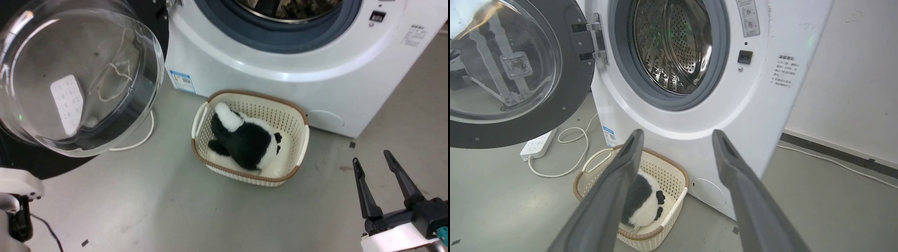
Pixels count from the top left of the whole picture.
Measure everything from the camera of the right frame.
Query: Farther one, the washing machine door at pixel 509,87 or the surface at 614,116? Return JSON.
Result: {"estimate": "surface at 614,116"}
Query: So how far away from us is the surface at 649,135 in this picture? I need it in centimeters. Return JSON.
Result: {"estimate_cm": 54.4}
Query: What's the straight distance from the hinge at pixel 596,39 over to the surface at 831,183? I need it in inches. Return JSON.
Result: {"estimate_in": 38.1}
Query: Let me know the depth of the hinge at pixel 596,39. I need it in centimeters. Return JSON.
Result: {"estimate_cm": 48.6}
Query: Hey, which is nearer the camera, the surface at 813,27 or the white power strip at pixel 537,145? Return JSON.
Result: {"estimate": "surface at 813,27"}
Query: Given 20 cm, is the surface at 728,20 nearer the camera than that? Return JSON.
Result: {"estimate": false}
